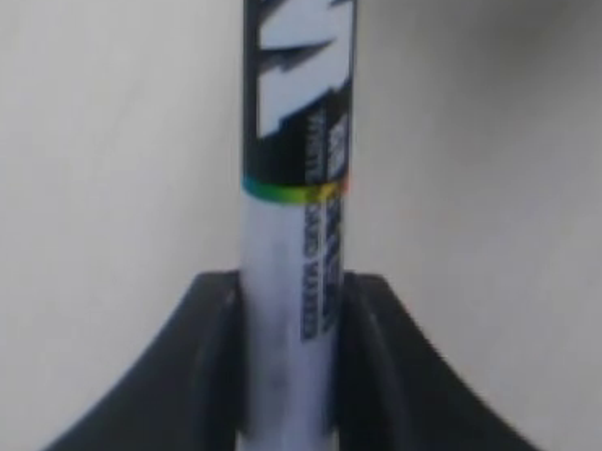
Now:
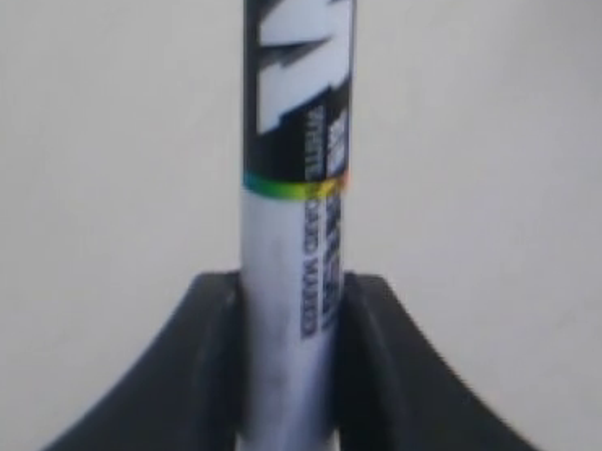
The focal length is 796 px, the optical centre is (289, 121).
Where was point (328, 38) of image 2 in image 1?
moved
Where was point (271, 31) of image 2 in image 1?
moved
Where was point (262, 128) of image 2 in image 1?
moved
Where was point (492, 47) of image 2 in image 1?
[176, 179]
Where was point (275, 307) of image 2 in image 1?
moved
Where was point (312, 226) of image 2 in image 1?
moved
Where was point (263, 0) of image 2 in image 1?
moved
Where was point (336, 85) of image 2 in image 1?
moved
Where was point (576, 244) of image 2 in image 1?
out of view
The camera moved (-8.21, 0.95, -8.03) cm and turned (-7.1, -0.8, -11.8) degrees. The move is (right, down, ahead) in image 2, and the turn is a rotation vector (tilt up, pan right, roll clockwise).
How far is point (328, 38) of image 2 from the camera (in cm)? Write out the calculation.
Same point in image 1: it moved, so can't triangulate
Depth by eye ~ 9.1 cm
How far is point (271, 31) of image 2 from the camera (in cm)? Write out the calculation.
Same point in image 1: it moved, so can't triangulate
Depth by eye ~ 9.0 cm
